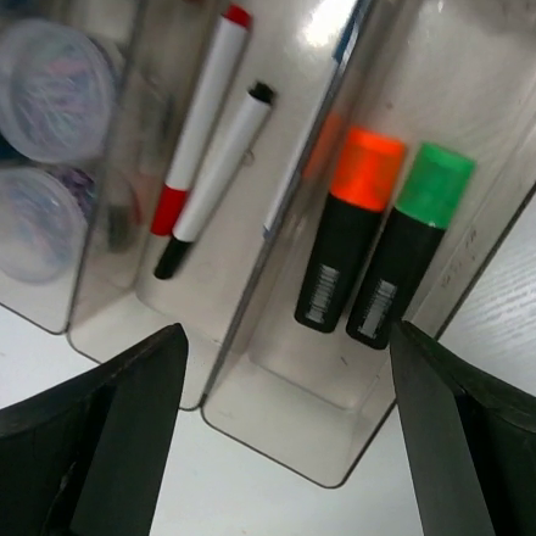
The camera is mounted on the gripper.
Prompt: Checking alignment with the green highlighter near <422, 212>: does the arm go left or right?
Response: My answer: right.

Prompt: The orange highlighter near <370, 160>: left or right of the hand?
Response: Pretty sure it's right.

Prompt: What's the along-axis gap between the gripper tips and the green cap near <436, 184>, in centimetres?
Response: Approximately 8.0 centimetres.

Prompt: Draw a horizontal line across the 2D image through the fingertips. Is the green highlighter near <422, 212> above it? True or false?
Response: True.

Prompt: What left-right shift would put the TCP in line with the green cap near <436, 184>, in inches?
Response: That's 2.5 inches to the right.

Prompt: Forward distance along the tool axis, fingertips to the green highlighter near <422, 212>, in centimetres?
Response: About 7.5 centimetres.

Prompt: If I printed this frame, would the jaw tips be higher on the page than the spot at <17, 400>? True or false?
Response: True.

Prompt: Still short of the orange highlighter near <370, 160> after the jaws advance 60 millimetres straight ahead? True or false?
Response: True

